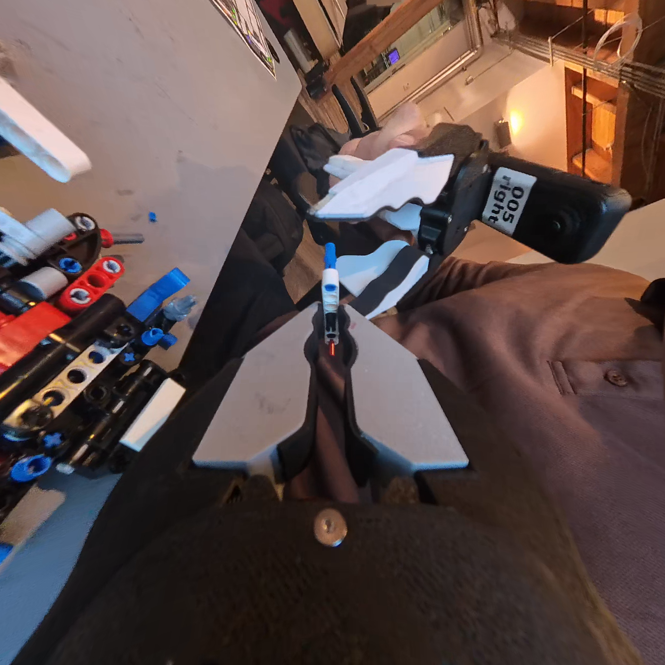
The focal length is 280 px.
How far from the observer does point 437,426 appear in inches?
2.86

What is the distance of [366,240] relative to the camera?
0.27 meters

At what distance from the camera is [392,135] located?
17.9 centimetres

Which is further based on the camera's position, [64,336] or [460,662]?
[64,336]

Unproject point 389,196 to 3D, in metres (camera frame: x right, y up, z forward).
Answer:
(0.028, 0.066, 0.136)

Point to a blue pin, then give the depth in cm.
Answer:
[329, 253], 12.6 cm

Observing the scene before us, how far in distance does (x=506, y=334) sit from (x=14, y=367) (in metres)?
0.28

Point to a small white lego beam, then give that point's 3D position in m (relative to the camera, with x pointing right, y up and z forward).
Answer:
(330, 284), at (-0.001, 0.021, 0.121)

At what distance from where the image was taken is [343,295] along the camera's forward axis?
0.727 feet

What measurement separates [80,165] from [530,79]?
591.4cm

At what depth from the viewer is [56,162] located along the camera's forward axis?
0.07 metres

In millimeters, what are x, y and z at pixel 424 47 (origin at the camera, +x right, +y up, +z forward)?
(1637, 5072, 4967)

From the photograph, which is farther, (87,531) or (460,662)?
(87,531)

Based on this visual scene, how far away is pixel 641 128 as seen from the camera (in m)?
3.03

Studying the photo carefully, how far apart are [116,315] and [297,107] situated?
1.30m

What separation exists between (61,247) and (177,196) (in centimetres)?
10.2

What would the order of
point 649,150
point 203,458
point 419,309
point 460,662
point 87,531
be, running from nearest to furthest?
1. point 460,662
2. point 203,458
3. point 87,531
4. point 419,309
5. point 649,150

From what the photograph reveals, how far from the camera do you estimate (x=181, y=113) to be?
199mm

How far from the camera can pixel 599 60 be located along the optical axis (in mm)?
3123
